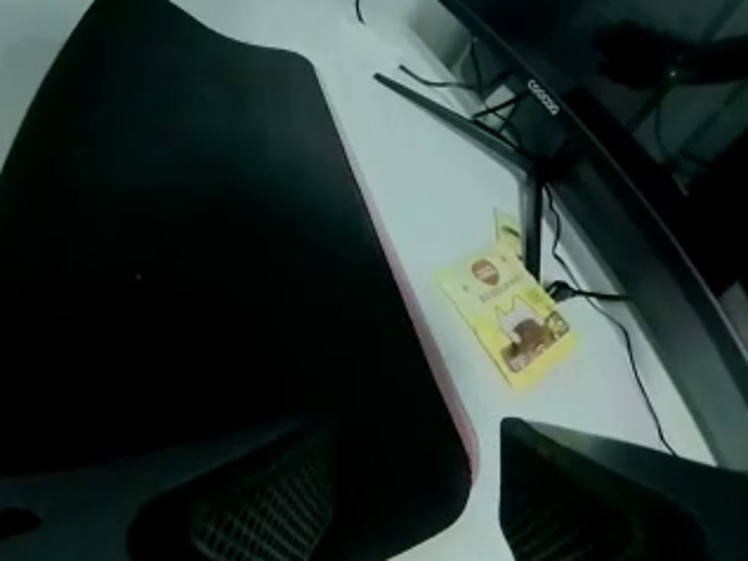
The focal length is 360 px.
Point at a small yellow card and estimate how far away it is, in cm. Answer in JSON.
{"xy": [503, 305], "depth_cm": 24.6}
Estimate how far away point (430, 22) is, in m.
0.70
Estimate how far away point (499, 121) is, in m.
0.45
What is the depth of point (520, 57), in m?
0.30
